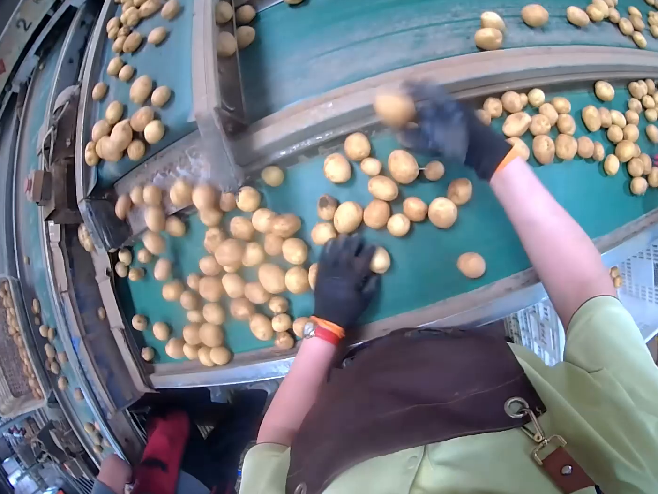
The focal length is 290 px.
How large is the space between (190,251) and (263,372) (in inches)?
13.76

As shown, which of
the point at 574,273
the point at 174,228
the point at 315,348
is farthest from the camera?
the point at 174,228

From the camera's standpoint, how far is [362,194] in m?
0.60

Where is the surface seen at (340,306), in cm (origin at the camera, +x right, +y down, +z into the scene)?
(1.8, 10.4, 49.6)

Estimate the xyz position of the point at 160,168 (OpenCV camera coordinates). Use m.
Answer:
(-0.412, -0.182, 0.590)

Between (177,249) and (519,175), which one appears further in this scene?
(177,249)

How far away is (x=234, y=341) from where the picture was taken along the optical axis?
0.67 meters

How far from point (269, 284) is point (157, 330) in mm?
428

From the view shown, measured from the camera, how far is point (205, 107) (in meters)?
0.43

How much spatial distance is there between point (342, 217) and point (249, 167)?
0.23m

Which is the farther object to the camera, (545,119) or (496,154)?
(545,119)

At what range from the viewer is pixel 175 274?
0.70 m

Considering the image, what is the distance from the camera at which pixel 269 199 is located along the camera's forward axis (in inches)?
24.92

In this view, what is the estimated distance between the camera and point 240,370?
2.051ft

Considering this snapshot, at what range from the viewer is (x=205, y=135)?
451 mm

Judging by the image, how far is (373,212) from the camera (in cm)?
53.9

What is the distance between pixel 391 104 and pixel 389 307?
0.42 metres

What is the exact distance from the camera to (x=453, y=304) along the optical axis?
0.55 m

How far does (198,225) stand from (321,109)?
411 mm

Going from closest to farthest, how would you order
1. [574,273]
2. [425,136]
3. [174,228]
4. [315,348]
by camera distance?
[574,273]
[425,136]
[315,348]
[174,228]

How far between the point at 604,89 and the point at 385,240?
0.69 m

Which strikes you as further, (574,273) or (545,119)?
(545,119)

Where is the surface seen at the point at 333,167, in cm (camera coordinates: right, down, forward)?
(0.7, -15.2, 54.2)
